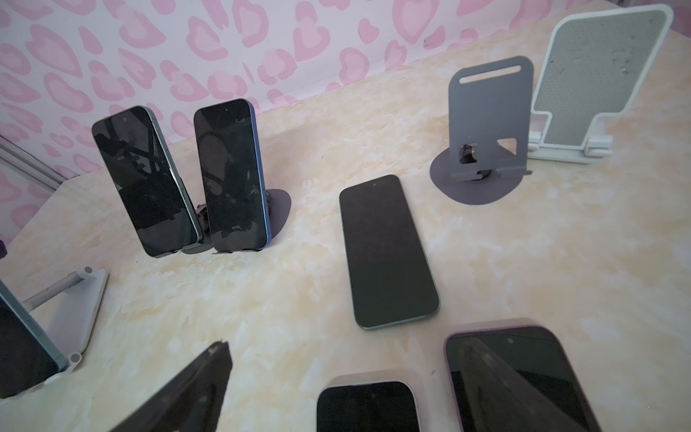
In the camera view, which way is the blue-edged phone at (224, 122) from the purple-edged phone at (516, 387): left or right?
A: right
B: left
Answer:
B: left
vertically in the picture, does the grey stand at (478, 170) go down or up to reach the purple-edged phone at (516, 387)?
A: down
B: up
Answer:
A: down
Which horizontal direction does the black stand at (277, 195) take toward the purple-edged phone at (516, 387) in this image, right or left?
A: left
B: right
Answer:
B: right
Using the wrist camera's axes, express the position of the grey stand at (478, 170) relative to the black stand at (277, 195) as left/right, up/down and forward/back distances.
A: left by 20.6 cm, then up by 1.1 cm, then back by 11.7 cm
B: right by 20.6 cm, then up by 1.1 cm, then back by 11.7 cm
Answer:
B: right by 20.6 cm, then up by 1.1 cm, then back by 11.7 cm
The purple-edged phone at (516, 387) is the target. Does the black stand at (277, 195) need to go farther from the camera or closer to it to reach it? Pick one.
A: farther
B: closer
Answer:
B: closer
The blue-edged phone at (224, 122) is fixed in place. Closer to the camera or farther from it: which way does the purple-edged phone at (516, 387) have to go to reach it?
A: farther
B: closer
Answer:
A: farther
